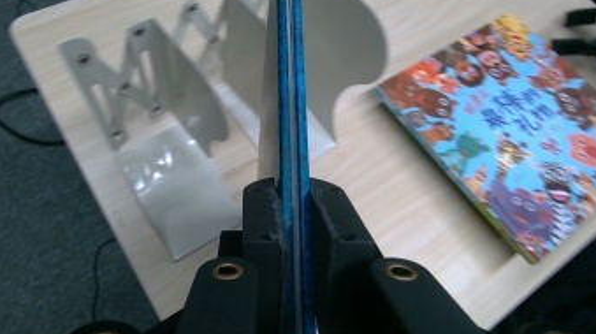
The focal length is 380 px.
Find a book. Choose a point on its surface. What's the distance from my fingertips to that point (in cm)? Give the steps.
Where the fingertips would meet: at (289, 210), depth ≈ 11.4 cm
Book: at (519, 129), depth ≈ 45.7 cm
Forward = object depth − fingertip depth = 45.7 − 11.4 = 34.3 cm
Right of the fingertips ≈ 30.7 cm
Down from the fingertips ≈ -7.5 cm
Distance = √(forward² + right² + down²) = √(34.3² + 30.7² + (-7.5)²) = 46.6 cm
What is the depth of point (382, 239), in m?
0.422
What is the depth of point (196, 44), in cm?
49.0
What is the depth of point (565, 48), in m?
0.533
